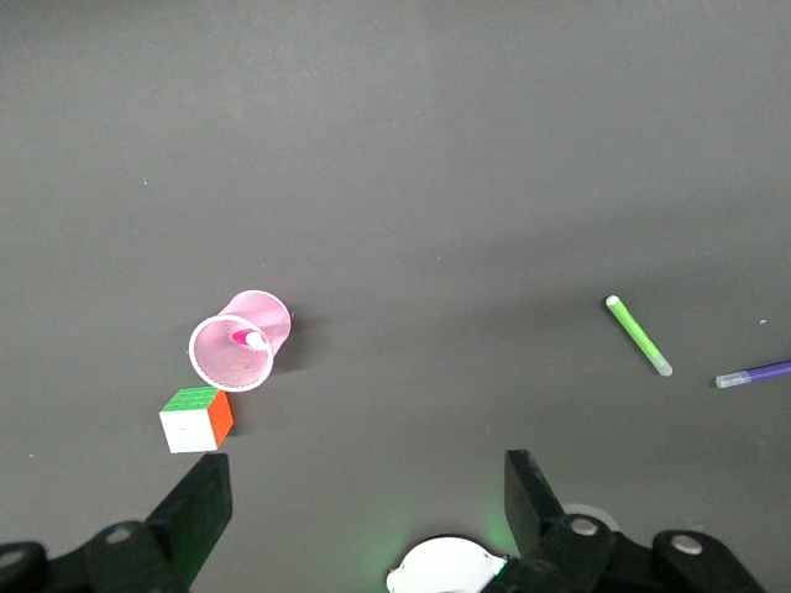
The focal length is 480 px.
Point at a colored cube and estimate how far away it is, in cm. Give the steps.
Pixel: (195, 416)
Endpoints: (163, 422), (231, 416)
Apparent size = √((231 − 163)² + (422 − 416)²) = 68 px
True size ≈ 8.3 cm
Depth = focal length × true size ÷ apparent size = 480 × 8.3 ÷ 68 = 58.6 cm
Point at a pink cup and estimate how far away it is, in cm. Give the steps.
Pixel: (235, 345)
Endpoints: (201, 376), (287, 309)
Apparent size = √((287 − 201)² + (376 − 309)²) = 109 px
True size ≈ 12.5 cm
Depth = focal length × true size ÷ apparent size = 480 × 12.5 ÷ 109 = 55.0 cm
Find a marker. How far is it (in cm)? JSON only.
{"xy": [616, 305], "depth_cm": 56.5}
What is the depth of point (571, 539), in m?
0.101
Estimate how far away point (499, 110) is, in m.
0.508
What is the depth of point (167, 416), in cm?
58.2
